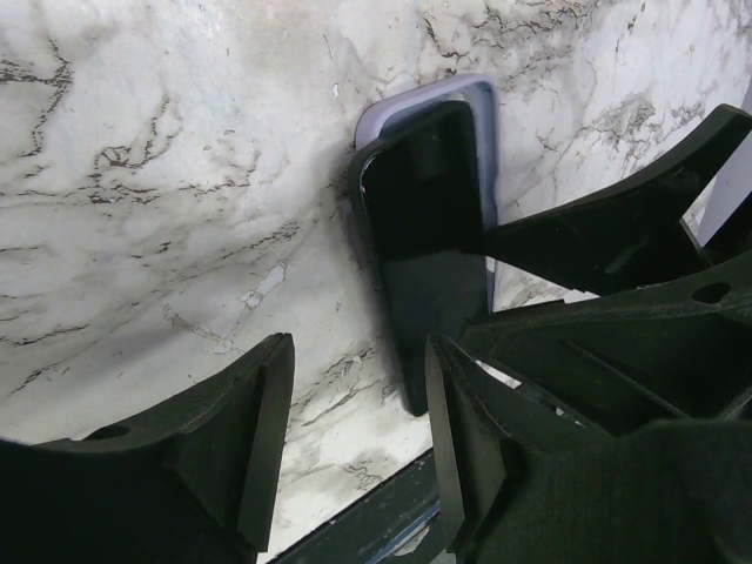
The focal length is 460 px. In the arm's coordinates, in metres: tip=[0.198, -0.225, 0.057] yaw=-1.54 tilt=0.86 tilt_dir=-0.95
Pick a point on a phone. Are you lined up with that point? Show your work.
Phone: at (414, 187)
Going straight down, the gripper lands at: (281, 300)
Gap right in the image ≈ 0.053 m
Gap up in the image ≈ 0.039 m
Image right, in the arm's axes = (cos(yaw), sin(yaw)) = (cos(-1.54), sin(-1.54)) = (0.031, -1.000)
Image up, in the arm's axes = (-sin(yaw), cos(yaw)) = (1.000, 0.031)
Move = gap right * image right + gap up * image up = 0.053 * (0.031, -1.000) + 0.039 * (1.000, 0.031) = (0.041, -0.052) m
Target = tip + move = (0.198, -0.225) + (0.041, -0.052) = (0.239, -0.277) m
Distance to move = sqrt(0.041^2 + (-0.052)^2) = 0.066 m
Lined up (within 0.02 m)? 0.066 >= 0.02, so no
